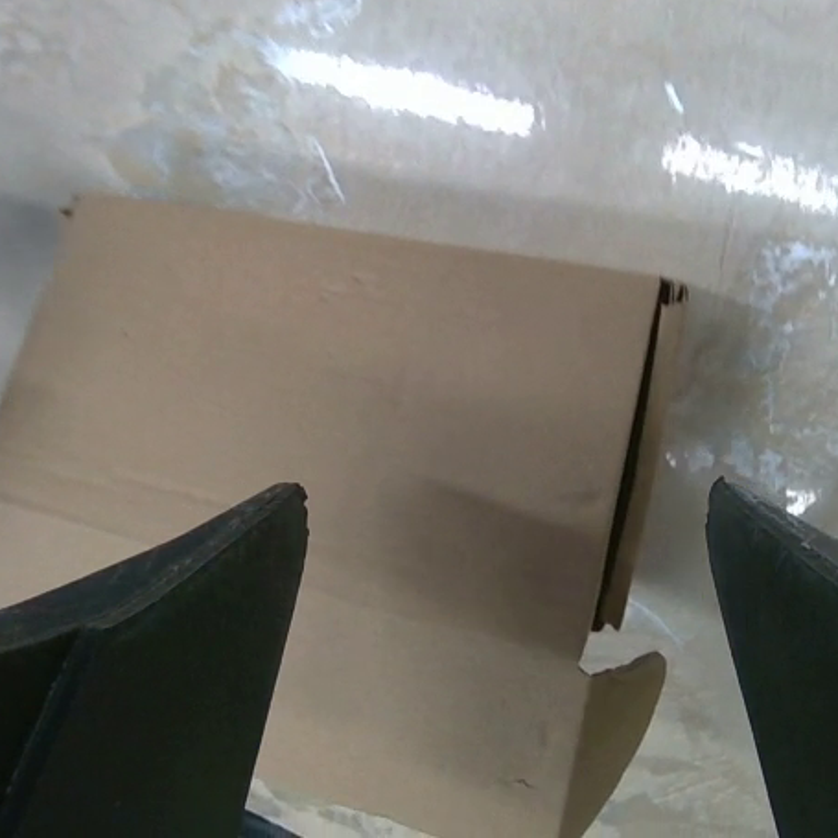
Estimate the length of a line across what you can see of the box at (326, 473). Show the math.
Physical size ≈ 14.0 cm
Opposite edges: (278, 788), (363, 237)
Size in pixels = √((363 − 278)² + (788 − 237)²) = 558 px
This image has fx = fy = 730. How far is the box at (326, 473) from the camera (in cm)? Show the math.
Distance from the camera = focal length × physical size / size in pixels = 730 × 14.0 / 558 = 18.3 cm
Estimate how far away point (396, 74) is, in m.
0.231
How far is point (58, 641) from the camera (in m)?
0.068
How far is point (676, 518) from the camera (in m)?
0.236
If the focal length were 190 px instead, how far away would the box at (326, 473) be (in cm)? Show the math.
Distance from the camera = focal length × physical size / size in pixels = 190 × 14.0 / 558 = 4.8 cm
